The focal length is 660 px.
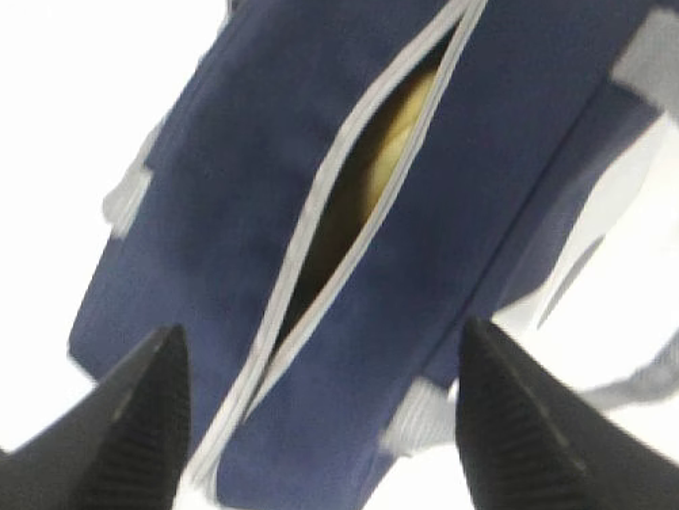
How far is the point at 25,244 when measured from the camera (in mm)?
445

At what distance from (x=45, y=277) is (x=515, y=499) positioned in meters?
0.412

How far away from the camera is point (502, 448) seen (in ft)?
0.319

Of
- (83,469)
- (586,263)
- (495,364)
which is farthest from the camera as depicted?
(586,263)

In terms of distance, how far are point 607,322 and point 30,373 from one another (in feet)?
1.178

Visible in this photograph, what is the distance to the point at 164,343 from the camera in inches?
4.26

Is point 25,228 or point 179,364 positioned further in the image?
point 25,228

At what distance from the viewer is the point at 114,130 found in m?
0.432

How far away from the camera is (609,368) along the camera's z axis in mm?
361

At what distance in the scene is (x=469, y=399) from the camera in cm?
11.1

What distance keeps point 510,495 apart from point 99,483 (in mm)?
55

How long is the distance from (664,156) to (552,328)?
0.108m

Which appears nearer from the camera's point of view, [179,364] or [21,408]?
[179,364]

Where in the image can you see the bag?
(255, 202)

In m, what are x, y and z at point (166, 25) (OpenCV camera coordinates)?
(-0.112, -0.149, 0.425)

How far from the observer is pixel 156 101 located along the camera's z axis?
426mm

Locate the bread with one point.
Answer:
[396,134]

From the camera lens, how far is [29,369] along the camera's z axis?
442 mm

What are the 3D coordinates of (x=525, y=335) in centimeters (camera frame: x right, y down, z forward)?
(10.2, 4.4, 37.1)
